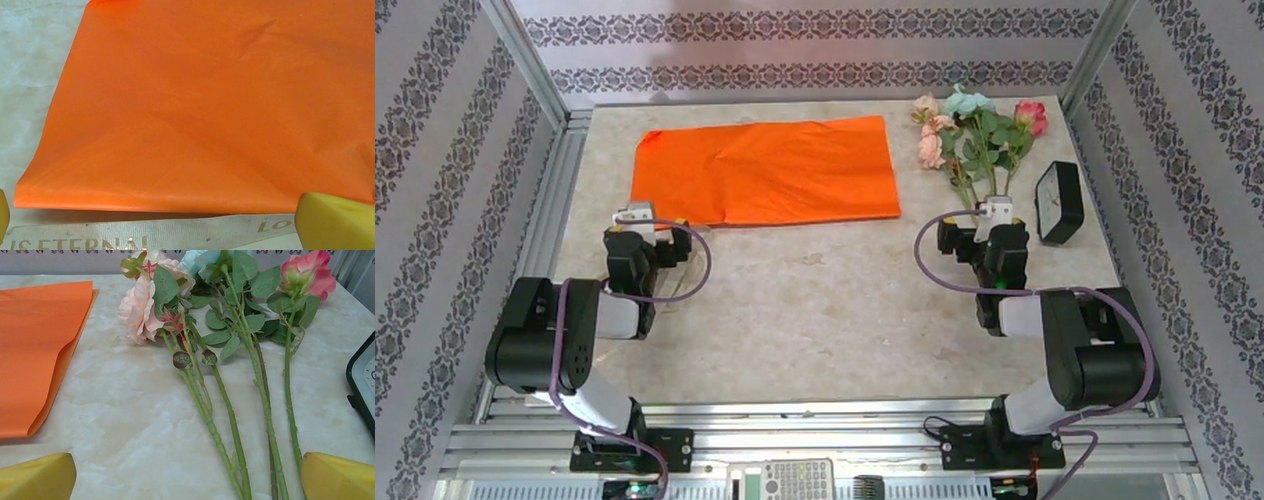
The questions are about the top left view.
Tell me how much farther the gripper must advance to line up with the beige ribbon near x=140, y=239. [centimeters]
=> About 4.0 centimeters.
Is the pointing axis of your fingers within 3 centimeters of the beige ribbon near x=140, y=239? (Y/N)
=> N.
